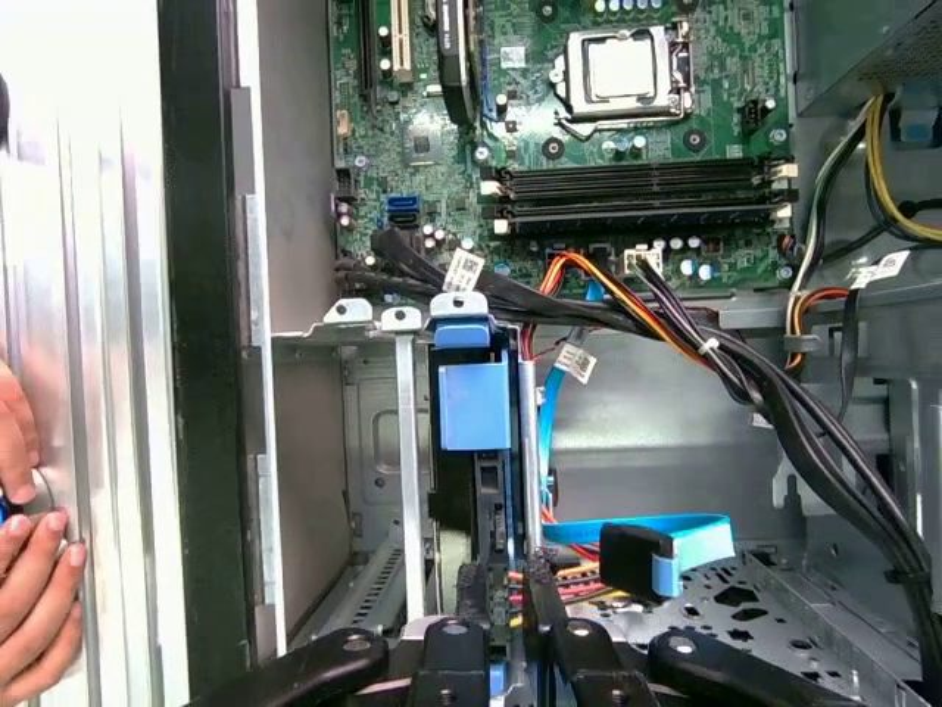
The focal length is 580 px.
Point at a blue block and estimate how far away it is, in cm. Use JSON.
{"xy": [473, 389], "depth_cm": 17.7}
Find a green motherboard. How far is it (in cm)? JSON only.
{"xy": [398, 143], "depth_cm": 31.8}
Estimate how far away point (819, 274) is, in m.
0.31
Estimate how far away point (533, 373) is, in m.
0.19
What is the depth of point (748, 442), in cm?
32.5
